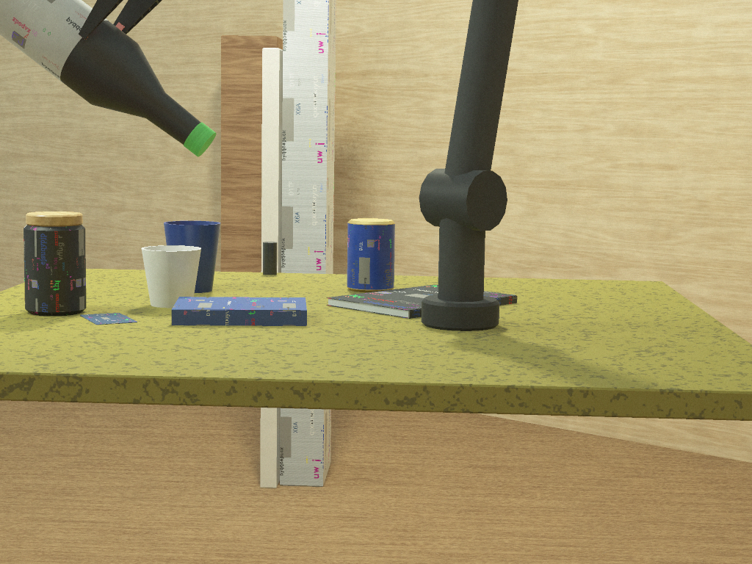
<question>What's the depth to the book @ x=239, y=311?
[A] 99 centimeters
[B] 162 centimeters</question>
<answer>B</answer>
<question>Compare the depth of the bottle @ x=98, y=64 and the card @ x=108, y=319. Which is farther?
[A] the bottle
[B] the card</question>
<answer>B</answer>
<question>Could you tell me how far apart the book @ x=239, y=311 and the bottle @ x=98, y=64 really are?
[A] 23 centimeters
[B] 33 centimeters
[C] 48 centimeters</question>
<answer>C</answer>
